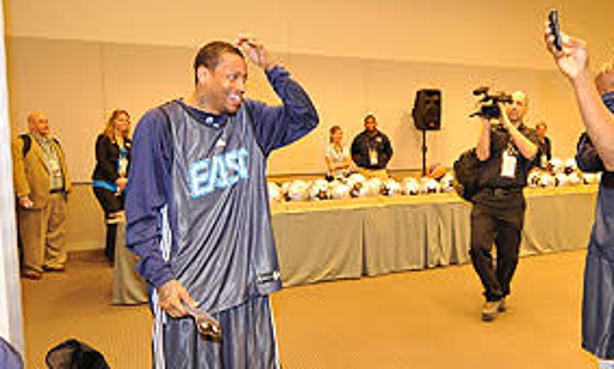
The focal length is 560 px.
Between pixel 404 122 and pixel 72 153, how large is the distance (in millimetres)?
4852

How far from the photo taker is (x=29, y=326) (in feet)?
15.2

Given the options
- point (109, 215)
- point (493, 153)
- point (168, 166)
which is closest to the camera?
point (168, 166)

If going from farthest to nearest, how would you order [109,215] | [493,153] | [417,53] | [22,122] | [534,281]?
[417,53], [22,122], [109,215], [534,281], [493,153]

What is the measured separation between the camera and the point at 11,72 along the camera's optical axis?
7360mm

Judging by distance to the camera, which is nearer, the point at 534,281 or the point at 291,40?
the point at 534,281

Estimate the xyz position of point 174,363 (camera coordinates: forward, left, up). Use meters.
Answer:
(2.22, 0.49, -0.69)

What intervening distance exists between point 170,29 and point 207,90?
6060 millimetres

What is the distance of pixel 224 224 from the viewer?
226 centimetres

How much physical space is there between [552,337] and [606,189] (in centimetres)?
180

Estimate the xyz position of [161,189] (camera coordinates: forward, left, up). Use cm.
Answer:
(221, 52, -3)

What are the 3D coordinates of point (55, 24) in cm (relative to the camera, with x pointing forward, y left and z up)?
(754, 295, 189)

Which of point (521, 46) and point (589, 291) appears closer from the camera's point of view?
point (589, 291)

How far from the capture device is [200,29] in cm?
809

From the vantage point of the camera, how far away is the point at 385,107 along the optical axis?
29.8 feet

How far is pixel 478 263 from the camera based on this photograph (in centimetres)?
438

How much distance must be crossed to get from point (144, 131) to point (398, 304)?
3.15 metres

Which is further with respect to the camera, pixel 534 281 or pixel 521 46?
pixel 521 46

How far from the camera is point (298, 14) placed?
27.9 ft

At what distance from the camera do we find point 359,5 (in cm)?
886

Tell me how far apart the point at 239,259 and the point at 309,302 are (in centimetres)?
277

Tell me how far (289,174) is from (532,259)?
12.6 feet

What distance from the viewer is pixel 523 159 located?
4.05m
